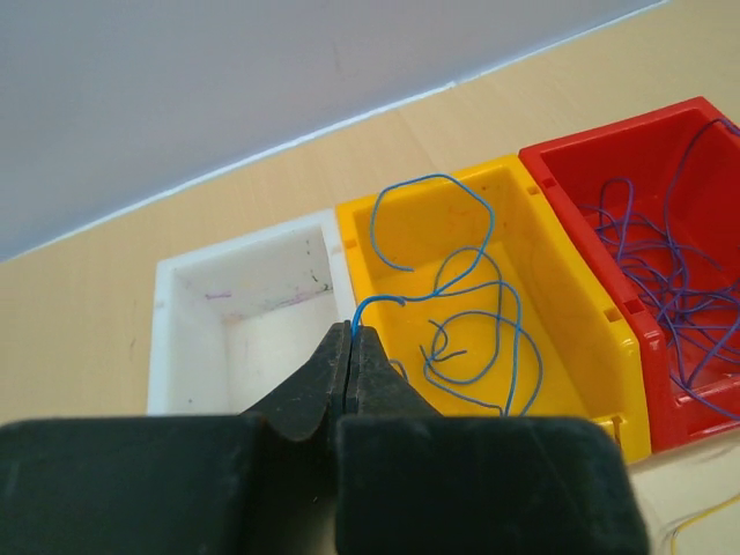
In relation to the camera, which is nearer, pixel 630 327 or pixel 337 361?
pixel 337 361

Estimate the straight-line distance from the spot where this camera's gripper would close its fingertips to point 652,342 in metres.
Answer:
0.142

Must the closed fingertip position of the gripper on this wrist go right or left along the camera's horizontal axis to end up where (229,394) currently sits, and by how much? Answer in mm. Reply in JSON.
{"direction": "left", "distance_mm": 94}

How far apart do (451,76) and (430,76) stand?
0.023 meters

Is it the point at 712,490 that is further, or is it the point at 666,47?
the point at 666,47

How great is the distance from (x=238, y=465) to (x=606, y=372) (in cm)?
22.6

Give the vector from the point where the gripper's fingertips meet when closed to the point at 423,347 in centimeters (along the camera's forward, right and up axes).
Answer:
(15.4, 4.0, -2.6)

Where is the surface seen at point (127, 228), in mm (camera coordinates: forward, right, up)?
(437, -239, 54)

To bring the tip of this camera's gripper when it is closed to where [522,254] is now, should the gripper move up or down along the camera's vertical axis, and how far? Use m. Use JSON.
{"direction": "up", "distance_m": 0.035}

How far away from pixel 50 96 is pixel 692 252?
49.0cm

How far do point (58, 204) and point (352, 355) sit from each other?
44.3 cm

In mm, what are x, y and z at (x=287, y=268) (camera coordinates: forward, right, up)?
(308, -59, 10)

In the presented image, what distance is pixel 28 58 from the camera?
33.2 centimetres

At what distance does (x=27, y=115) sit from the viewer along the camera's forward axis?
361mm

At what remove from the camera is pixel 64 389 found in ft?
1.144

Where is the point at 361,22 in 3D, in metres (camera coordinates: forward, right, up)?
(0.390, -0.011, 0.227)

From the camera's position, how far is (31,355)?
37.4 cm

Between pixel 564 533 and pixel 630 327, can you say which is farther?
pixel 630 327

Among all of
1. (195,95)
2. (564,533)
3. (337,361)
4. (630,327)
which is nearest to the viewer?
(564,533)

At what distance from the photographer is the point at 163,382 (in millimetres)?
243

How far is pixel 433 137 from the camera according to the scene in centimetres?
42.0

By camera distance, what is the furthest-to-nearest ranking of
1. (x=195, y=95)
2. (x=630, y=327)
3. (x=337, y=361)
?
(x=195, y=95) → (x=630, y=327) → (x=337, y=361)

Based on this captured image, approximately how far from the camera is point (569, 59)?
1.450ft

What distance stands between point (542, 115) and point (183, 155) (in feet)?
1.111

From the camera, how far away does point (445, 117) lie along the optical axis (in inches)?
17.00

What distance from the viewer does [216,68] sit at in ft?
1.250

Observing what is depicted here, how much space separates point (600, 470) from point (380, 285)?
0.303 metres
